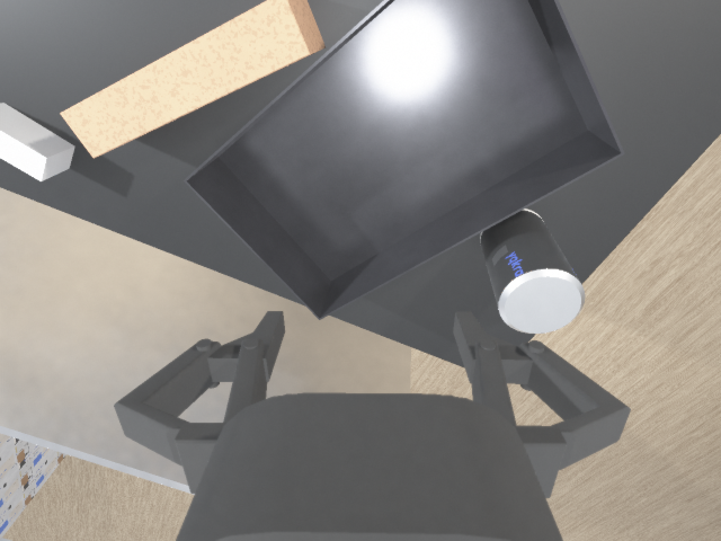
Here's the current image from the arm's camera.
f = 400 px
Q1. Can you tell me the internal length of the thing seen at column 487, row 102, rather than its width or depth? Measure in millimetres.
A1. About 301 mm

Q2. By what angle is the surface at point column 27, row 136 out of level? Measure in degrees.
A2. About 90 deg

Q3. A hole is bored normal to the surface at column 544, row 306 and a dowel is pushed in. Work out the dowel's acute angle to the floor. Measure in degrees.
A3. About 90 deg

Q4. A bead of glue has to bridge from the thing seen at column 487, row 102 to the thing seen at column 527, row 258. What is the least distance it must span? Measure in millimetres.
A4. About 25 mm

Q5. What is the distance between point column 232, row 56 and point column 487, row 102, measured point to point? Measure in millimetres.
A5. About 215 mm

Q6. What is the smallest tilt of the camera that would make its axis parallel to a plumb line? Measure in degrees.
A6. About 34 deg

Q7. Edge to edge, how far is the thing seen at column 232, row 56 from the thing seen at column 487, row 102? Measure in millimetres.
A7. About 6 mm

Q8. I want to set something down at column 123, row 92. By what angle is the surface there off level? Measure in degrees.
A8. About 0 deg

